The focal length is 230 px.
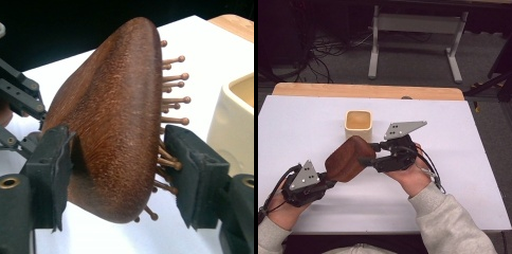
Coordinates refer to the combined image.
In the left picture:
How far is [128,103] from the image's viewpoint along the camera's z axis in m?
0.085

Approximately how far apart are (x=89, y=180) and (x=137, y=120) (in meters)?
0.030

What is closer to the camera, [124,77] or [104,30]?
[124,77]

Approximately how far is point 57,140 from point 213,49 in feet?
1.428

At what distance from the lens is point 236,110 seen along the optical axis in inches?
7.57

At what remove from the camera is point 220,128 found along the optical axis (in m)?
0.218

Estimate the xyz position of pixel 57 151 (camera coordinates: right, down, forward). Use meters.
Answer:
(-0.023, 0.008, 0.075)

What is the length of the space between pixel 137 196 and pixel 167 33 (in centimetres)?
48.8

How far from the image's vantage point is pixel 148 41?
0.310 ft

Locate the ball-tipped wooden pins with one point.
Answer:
(174, 99)

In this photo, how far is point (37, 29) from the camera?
1068mm

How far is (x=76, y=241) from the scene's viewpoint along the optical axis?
0.740 feet

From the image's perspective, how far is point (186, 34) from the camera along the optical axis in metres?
0.496

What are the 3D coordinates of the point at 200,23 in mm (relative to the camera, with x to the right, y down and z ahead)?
(157, -225, 523)

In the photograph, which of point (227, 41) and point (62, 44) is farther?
point (62, 44)

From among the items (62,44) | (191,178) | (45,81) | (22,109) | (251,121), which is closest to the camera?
(191,178)

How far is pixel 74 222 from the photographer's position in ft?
0.783
